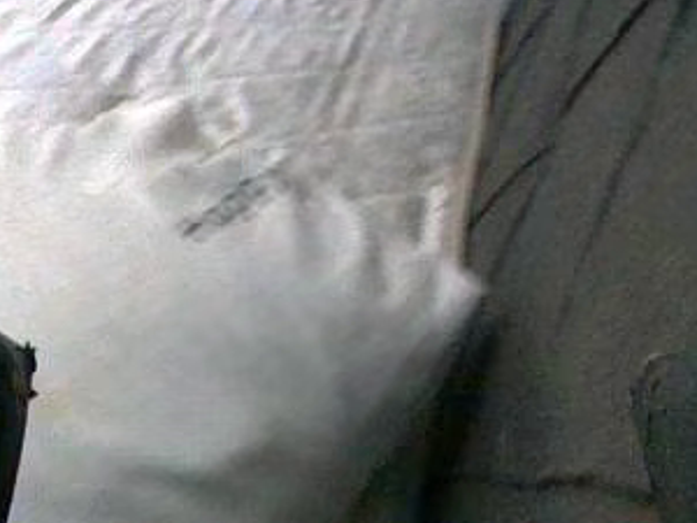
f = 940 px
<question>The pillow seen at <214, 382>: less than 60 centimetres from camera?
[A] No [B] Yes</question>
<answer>[B]</answer>
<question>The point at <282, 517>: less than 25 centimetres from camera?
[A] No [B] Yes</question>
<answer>[A]</answer>
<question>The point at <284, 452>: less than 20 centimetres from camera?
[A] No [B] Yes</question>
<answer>[A]</answer>
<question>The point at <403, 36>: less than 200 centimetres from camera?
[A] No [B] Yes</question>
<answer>[B]</answer>
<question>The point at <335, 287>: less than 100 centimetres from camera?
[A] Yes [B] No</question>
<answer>[A]</answer>
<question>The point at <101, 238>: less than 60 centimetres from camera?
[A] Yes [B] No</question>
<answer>[A]</answer>
